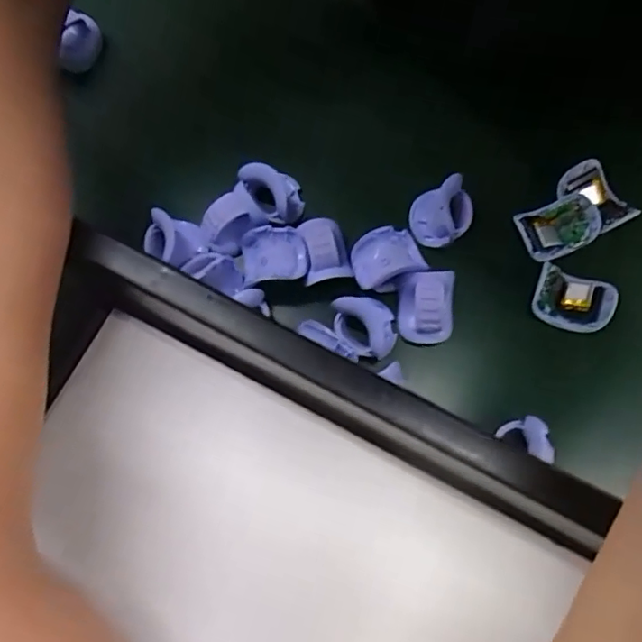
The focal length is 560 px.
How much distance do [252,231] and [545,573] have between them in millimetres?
212

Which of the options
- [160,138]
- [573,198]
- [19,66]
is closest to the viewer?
[19,66]

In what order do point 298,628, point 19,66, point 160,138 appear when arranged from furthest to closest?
point 160,138 → point 298,628 → point 19,66

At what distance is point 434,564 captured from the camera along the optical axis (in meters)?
0.256

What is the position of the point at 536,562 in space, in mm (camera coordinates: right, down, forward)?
(90, 101, 234)

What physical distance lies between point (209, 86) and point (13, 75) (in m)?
0.240

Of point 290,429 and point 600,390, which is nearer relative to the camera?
point 290,429

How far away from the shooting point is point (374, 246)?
30.2 cm

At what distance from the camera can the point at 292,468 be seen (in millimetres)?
287

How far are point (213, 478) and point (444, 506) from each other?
115mm

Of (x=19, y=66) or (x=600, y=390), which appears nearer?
(x=19, y=66)

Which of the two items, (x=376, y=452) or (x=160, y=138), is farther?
(x=160, y=138)

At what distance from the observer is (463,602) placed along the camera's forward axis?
243 millimetres

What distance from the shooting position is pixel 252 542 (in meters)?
0.274

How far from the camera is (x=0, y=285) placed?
0.203m

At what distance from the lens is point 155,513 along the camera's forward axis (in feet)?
0.899

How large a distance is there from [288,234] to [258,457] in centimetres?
11.9

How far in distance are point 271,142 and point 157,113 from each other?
0.314 ft

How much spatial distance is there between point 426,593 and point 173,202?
12.92 inches

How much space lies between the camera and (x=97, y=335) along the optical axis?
0.302m

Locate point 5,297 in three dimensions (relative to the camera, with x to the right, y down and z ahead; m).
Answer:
(-0.115, -0.009, 0.204)

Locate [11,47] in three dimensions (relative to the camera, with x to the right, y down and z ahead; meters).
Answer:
(-0.119, -0.105, 0.214)

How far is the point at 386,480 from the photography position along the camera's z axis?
0.279 meters
